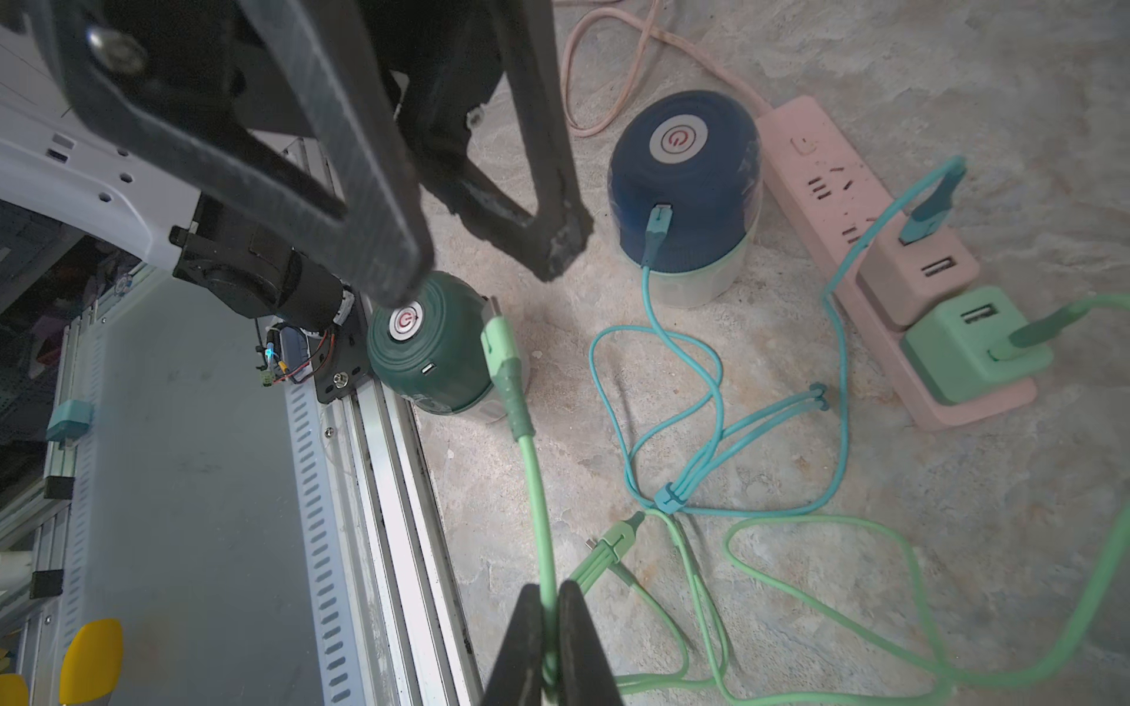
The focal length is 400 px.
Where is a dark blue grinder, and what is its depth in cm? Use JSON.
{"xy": [685, 184], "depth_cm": 20.8}
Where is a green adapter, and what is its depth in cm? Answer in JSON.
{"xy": [971, 343], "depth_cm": 18.0}
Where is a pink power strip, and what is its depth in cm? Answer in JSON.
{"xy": [855, 203], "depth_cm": 25.6}
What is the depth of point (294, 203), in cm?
7.3
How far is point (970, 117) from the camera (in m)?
0.273
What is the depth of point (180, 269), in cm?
31.7
